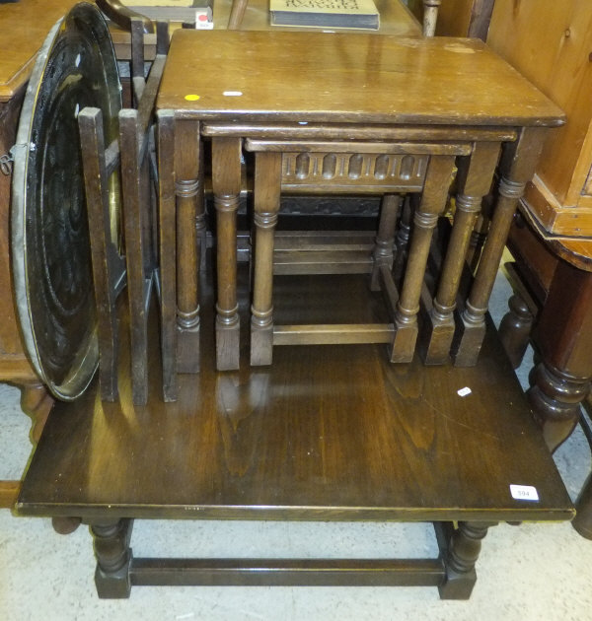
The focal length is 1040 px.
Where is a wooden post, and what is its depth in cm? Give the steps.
Position in the image: (167, 252)
Endpoints: (165, 110), (169, 400)
Apparent size = √((169 − 165)² + (400 − 110)²) = 290 px
Real size ≈ 46.0 cm
Depth = focal length × real size ÷ apparent size = 1040 × 46.0 ÷ 290 = 165.0 cm
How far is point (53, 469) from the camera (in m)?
1.70
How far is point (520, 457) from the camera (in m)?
1.77
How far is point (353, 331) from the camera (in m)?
1.89
